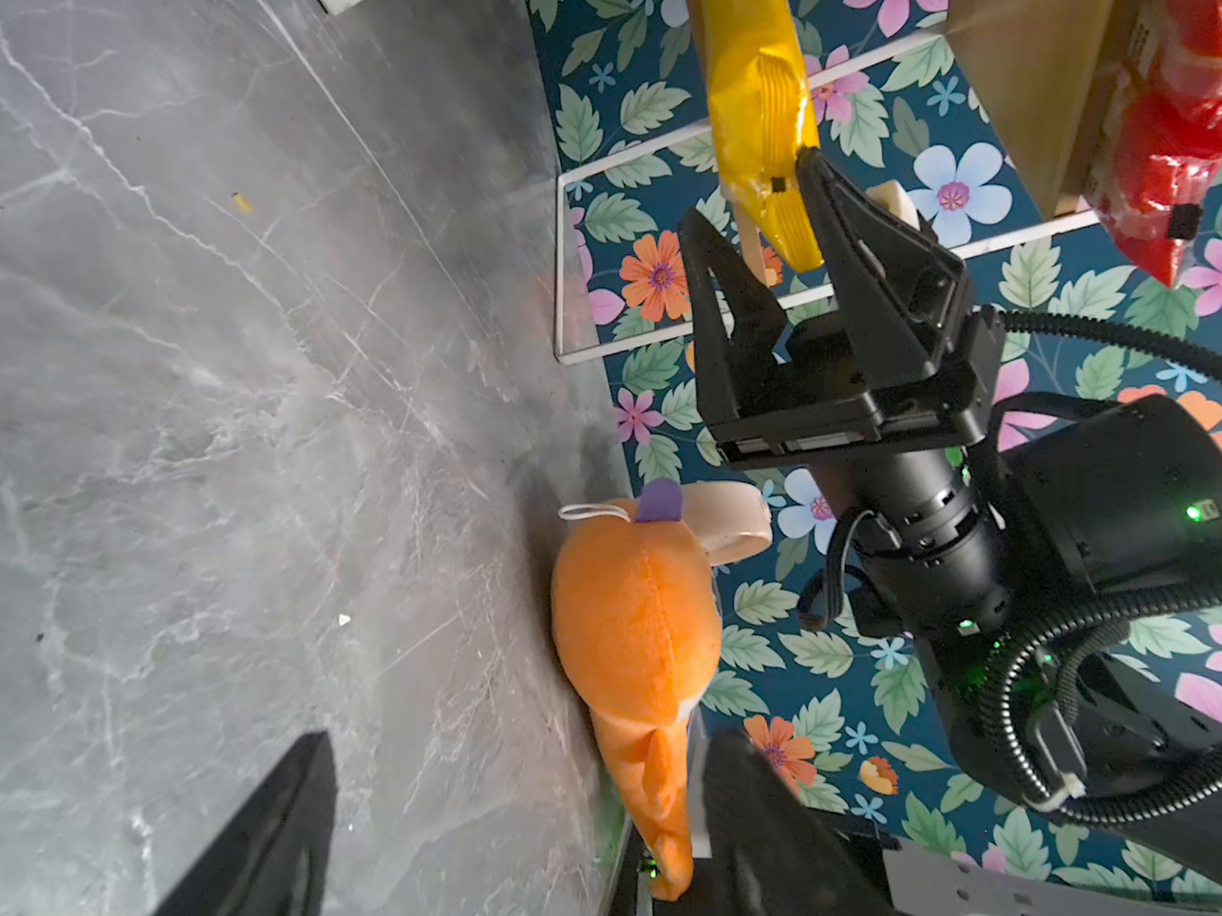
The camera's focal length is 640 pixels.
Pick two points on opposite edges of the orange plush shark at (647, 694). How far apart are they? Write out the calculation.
Physical size ≈ 22.8 cm
Edges: (615, 502), (682, 895)
Size in pixels = √((682 − 615)² + (895 − 502)²) = 399 px
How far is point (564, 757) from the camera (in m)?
0.37
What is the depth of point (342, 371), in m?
0.25
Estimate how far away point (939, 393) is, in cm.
21.5
